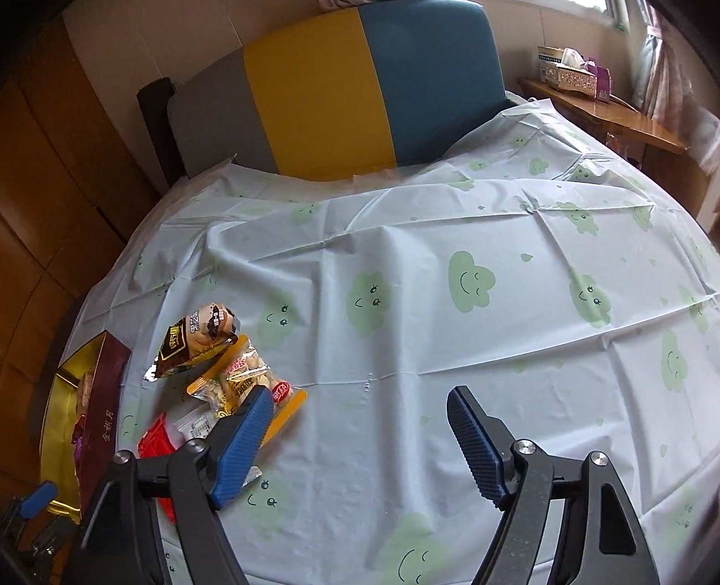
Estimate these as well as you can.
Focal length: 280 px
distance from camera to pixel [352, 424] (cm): 18.8
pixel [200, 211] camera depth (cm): 50.4
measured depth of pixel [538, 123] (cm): 48.3
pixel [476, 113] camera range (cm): 64.7
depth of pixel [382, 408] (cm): 19.1
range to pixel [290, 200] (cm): 68.0
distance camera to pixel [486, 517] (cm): 12.2
